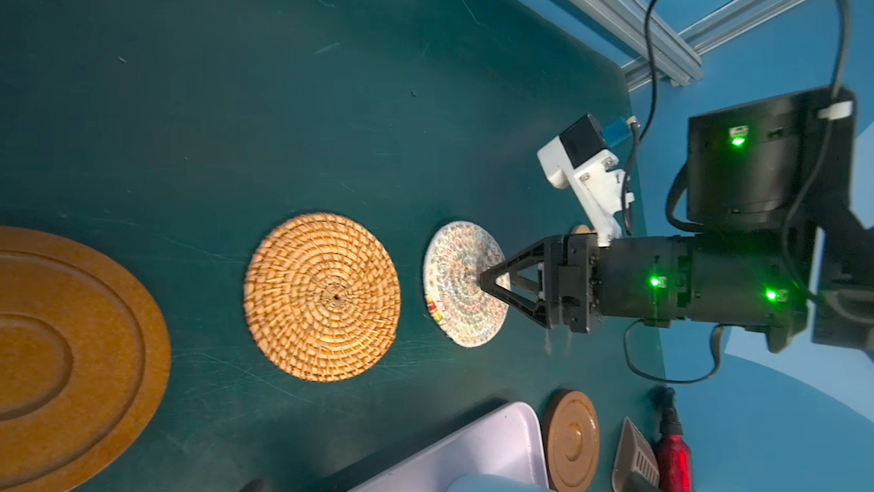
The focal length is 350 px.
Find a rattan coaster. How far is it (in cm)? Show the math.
Pixel: (322, 283)
Edges: (244, 297), (400, 297)
Span in pixels = 400 - 244 = 156 px
True span ~ 10.2 cm
Distance from the camera = focal length * true span / span in pixels = 350 * 10.2 / 156 = 22.9 cm
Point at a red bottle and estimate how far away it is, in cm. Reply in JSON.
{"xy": [673, 454], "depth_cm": 52.0}
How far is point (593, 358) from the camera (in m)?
0.451
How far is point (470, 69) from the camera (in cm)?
34.2
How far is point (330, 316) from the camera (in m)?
0.232
